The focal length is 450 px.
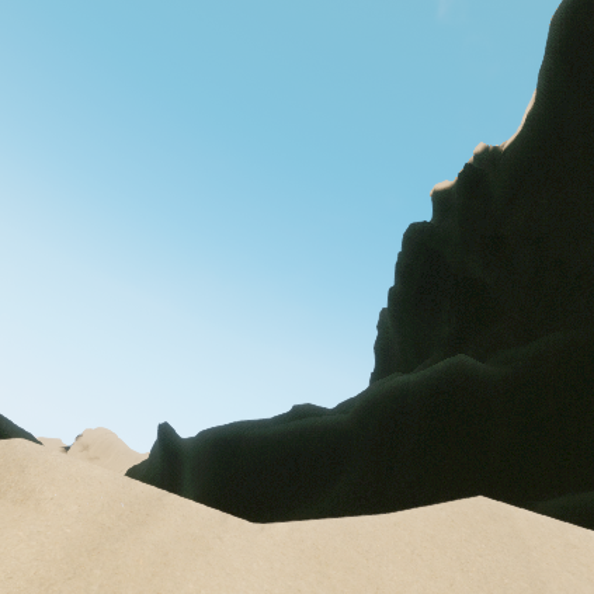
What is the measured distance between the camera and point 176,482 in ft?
79.8

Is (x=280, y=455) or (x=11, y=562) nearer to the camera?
(x=11, y=562)

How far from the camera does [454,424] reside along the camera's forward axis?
14.5 metres

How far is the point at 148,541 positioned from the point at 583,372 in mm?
15475

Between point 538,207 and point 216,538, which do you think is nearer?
point 216,538

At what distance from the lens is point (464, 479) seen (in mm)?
13709

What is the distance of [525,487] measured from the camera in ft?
44.7

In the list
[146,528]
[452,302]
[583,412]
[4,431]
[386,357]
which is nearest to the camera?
[146,528]

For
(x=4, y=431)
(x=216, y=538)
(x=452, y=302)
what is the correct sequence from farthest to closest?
1. (x=452, y=302)
2. (x=4, y=431)
3. (x=216, y=538)

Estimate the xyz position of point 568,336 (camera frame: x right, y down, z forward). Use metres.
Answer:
(8.47, 1.11, 14.96)

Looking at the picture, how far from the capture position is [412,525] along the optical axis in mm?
1978

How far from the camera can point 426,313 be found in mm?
25820

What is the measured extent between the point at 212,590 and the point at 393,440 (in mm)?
14902

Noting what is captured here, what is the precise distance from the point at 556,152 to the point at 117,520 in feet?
69.5

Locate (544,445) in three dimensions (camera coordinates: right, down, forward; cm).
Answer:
(693, 408, 1377)

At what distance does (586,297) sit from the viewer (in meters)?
16.1

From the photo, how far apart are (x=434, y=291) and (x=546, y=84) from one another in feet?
37.2

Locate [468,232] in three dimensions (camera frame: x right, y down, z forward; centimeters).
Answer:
(891, -354, 2394)

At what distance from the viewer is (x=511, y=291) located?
822 inches

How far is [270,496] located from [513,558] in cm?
1615

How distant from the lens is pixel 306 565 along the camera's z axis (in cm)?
164

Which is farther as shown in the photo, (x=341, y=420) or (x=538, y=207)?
(x=538, y=207)

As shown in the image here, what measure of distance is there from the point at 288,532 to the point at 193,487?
19889 millimetres
